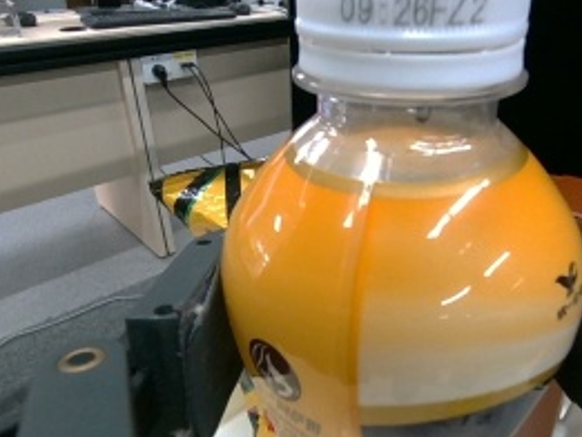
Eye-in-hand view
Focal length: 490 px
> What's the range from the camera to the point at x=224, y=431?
0.35 m
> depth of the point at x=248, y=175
0.28 m
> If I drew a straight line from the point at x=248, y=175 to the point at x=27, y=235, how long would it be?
1.85 m
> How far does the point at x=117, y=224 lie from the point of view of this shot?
1.94 m
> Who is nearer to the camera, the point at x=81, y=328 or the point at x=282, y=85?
The point at x=81, y=328
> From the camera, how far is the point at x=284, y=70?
1.69 m
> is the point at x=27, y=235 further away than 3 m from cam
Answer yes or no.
No
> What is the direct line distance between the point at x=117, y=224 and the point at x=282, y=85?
0.82 m
